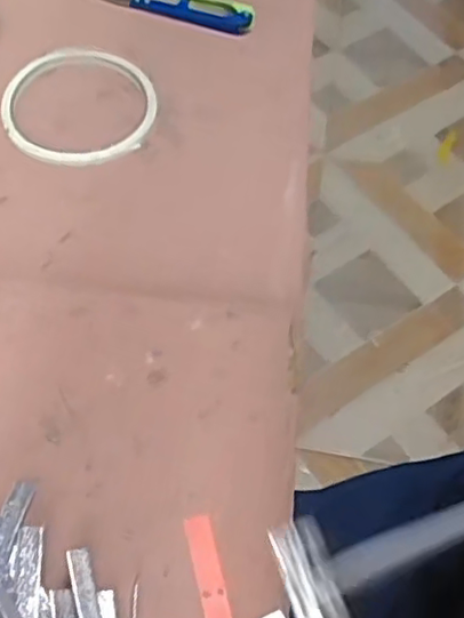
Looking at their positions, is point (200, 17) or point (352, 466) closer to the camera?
point (200, 17)

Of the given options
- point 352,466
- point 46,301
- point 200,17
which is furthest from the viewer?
point 352,466

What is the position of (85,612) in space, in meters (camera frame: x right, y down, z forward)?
(-0.052, 0.107, 0.239)

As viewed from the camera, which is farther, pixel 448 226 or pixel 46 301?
pixel 448 226

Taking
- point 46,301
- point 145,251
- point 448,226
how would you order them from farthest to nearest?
point 448,226
point 145,251
point 46,301

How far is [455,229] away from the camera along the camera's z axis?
1.41 meters

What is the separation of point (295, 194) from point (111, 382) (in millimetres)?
169

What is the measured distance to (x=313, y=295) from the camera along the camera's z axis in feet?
4.13

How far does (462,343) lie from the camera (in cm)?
121.3

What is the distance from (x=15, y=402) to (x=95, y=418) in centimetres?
3.5

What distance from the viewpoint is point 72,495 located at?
279 millimetres

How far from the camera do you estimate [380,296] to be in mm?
1266

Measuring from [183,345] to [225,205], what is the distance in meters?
0.11

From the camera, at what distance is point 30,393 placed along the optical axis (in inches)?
11.90

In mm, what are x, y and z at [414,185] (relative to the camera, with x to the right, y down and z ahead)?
(340, -227, 1418)

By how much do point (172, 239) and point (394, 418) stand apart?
0.85m

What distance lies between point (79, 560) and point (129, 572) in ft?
0.08

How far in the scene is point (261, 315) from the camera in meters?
0.34

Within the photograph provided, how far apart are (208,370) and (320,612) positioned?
0.14 m

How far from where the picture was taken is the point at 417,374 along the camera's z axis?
3.874ft

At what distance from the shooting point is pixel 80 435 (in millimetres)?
294

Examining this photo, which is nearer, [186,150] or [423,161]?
[186,150]

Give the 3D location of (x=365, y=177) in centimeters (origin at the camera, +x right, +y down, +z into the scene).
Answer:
(24.5, -23.9, 139.5)
